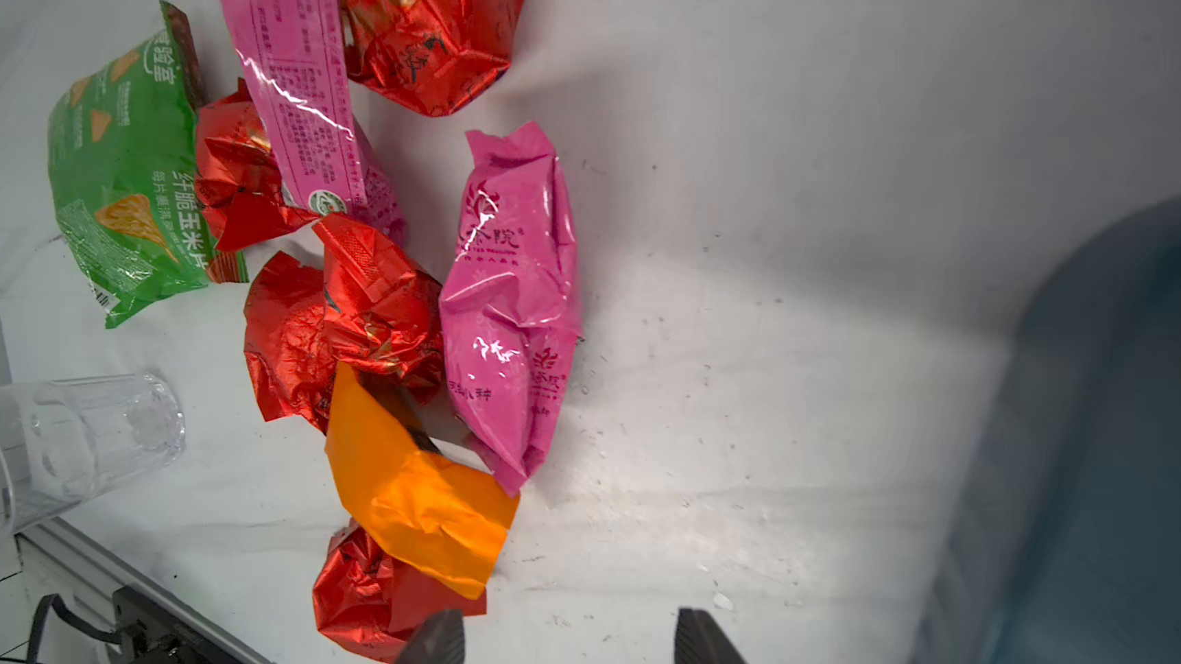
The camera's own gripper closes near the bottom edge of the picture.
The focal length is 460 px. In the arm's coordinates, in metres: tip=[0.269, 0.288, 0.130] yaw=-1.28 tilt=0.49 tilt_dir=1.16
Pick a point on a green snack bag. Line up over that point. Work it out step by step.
Green snack bag: at (122, 165)
Spot straight below the gripper: (671, 464)
Offset right in the image ≈ -0.278 m
Offset up in the image ≈ 0.125 m
Image right, in the arm's axes = (cos(yaw), sin(yaw)) = (cos(-1.28), sin(-1.28)) = (0.287, -0.958)
Image up, in the arm's axes = (-sin(yaw), cos(yaw)) = (0.958, 0.287)
Move = offset right · image right + offset up · image up = -0.278 · (0.287, -0.958) + 0.125 · (0.958, 0.287) = (0.040, 0.302) m
New position = tip + move = (0.269, 0.288) + (0.040, 0.302) = (0.309, 0.590) m
Distance to move = √(0.040² + 0.302²) = 0.305 m
Already lined up (within 0.02 m)? 0.305 ≥ 0.02, so no
